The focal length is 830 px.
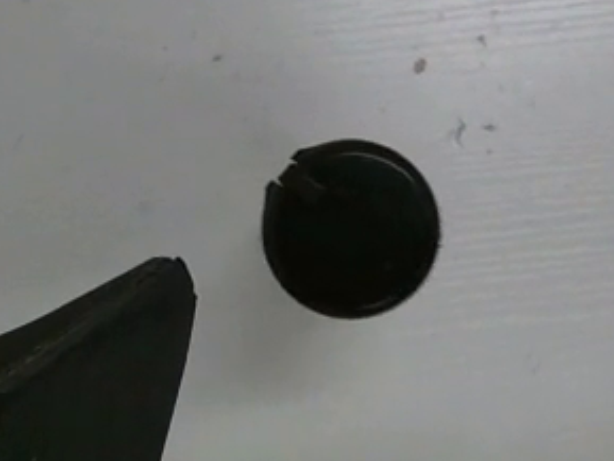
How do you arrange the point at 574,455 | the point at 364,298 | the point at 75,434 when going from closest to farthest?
1. the point at 75,434
2. the point at 364,298
3. the point at 574,455

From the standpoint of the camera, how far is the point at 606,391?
292 mm

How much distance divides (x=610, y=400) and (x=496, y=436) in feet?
0.145

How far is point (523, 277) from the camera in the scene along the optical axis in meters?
0.292

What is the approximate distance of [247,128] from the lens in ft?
0.958

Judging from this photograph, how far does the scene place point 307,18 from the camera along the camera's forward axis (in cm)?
29.2

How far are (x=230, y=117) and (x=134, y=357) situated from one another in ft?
0.567

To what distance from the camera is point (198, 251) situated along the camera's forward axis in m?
0.292

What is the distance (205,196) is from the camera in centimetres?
29.2

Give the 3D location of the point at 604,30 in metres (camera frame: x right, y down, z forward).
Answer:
(0.110, -0.074, 0.293)

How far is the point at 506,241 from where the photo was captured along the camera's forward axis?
0.959ft

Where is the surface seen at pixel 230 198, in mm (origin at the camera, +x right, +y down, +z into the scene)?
(-25, -11, 292)

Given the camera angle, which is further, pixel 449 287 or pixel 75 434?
pixel 449 287

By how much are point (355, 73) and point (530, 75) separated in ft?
0.208

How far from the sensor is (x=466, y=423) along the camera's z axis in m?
0.292

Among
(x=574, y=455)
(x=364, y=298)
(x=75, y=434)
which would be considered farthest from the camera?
(x=574, y=455)

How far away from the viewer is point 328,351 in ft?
0.957

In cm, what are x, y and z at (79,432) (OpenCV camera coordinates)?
(-2.8, 2.5, 11.1)

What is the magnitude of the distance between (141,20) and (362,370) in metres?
0.142

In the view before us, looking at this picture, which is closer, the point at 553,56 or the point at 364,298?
the point at 364,298

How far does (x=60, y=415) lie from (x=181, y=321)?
0.047 metres

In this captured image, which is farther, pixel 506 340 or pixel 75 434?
pixel 506 340

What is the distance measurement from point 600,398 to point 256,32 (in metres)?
0.179
